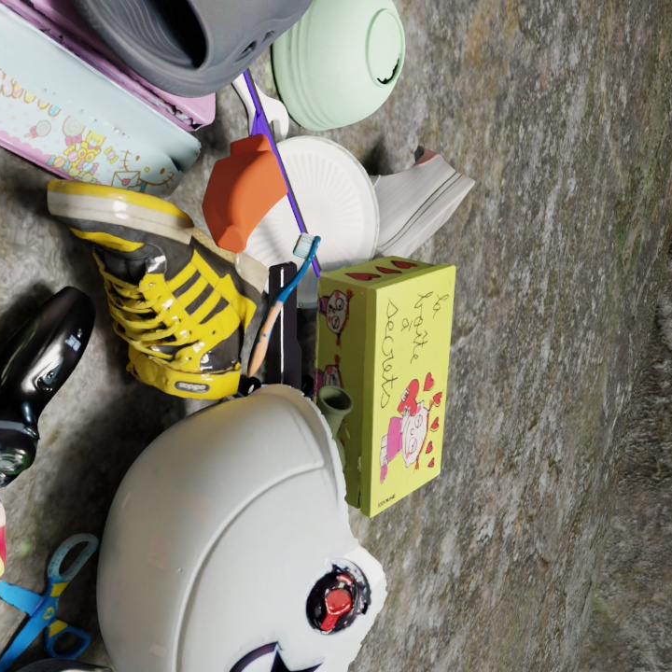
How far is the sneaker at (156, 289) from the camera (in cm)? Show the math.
Edges: (51, 181), (234, 393)
Actual size across the view ≈ 20.2 cm
Size in the image = √((234 − 51)² + (393 − 181)²) = 280 px
Focal length ≈ 860 px
Distance = focal length × actual size ÷ size in the image = 860 × 20.2 ÷ 280 = 62.0 cm
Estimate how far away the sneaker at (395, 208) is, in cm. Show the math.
Edges: (291, 182), (474, 182)
Actual size across the view ≈ 18.9 cm
Size in the image = 474 − 291 = 183 px
Distance = focal length × actual size ÷ size in the image = 860 × 18.9 ÷ 183 = 88.8 cm
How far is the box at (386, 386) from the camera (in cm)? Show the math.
Edges: (388, 257), (368, 516)
Actual size across the view ≈ 24.4 cm
Size in the image = √((388 − 368)² + (516 − 257)²) = 260 px
Distance = focal length × actual size ÷ size in the image = 860 × 24.4 ÷ 260 = 80.7 cm
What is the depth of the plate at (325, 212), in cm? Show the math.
Edges: (349, 151), (299, 305)
Actual size across the view ≈ 14.9 cm
Size in the image = √((349 − 299)² + (305 − 151)²) = 162 px
Distance = focal length × actual size ÷ size in the image = 860 × 14.9 ÷ 162 = 79.1 cm
